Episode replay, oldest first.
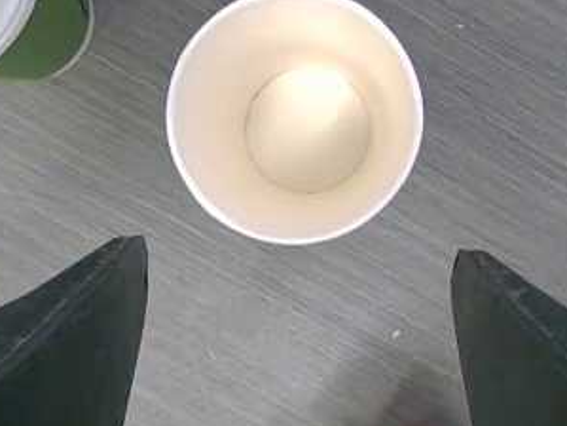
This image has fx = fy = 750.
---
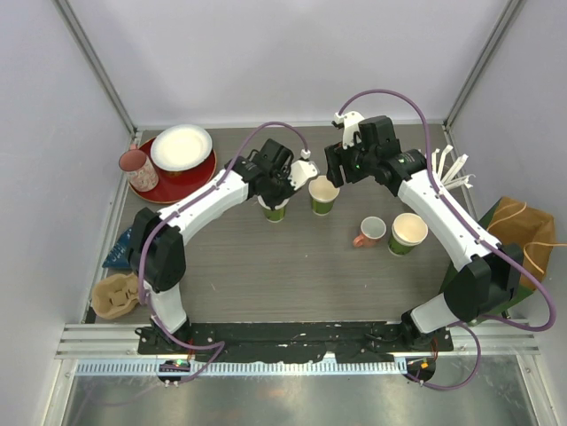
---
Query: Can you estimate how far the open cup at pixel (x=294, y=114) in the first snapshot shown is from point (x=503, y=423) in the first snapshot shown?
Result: 26.2 cm
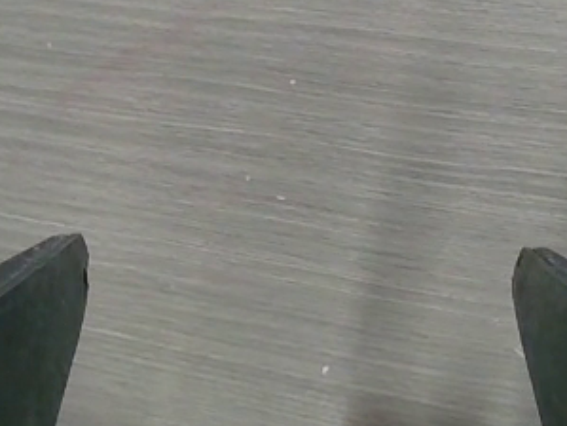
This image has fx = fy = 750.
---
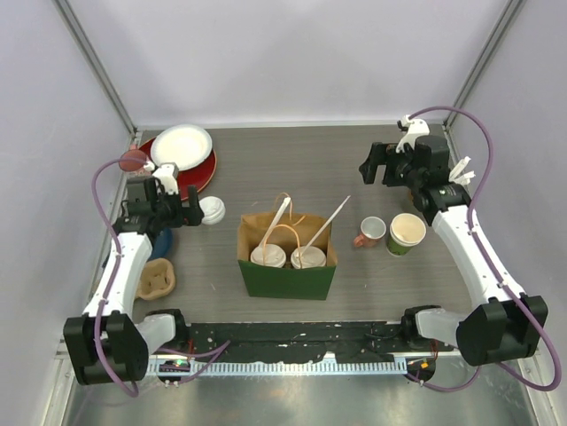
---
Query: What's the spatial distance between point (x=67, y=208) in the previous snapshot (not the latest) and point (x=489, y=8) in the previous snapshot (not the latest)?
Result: 25.7 cm
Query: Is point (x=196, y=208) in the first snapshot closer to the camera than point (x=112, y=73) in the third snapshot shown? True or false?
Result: true
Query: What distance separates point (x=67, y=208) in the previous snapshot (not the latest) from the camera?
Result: 42.5 cm
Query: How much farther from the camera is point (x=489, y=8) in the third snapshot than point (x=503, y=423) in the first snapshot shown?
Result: 27.2 cm
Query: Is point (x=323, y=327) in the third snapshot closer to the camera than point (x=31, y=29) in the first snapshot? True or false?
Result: false
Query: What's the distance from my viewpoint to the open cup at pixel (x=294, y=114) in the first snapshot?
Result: 36.0 cm
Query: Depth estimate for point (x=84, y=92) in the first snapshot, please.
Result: 37.1 cm
